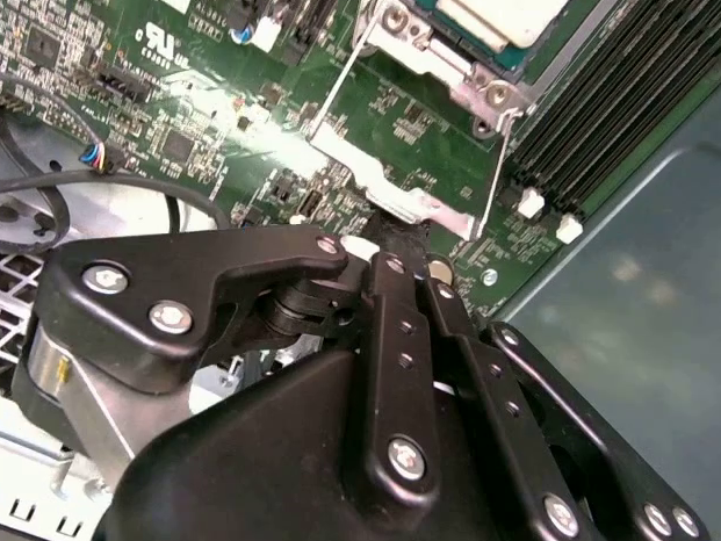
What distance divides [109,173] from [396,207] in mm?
117

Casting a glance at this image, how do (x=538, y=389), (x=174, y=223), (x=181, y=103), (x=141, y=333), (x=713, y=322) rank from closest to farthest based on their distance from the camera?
(x=141, y=333) < (x=538, y=389) < (x=713, y=322) < (x=181, y=103) < (x=174, y=223)

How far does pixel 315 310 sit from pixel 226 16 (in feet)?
0.345

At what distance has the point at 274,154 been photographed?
0.620 ft

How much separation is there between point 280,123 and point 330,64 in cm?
3.0

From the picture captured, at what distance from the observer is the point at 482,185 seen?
0.192 meters

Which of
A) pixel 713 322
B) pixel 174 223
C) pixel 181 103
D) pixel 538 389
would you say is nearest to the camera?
pixel 538 389

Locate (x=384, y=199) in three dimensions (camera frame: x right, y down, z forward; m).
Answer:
(0.009, -0.028, 0.180)

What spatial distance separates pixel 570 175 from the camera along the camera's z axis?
18.6 centimetres

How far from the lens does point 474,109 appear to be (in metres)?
0.174

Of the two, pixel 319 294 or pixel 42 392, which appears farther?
pixel 319 294

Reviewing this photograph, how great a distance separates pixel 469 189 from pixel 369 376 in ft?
0.444

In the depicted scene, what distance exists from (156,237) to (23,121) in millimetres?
165

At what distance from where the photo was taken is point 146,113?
0.182 metres

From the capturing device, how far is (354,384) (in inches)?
3.15

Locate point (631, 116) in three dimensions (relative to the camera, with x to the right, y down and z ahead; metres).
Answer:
(0.103, -0.059, 0.175)

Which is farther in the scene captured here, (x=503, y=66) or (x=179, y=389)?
(x=503, y=66)

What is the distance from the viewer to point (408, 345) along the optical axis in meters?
0.089

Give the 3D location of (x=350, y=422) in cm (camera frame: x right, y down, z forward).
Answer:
(-0.2, 2.4, 7.2)

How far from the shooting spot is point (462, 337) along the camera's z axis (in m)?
0.104

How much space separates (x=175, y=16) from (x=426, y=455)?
172 millimetres

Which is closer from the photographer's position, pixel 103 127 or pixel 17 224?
pixel 103 127

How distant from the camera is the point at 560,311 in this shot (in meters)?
0.190
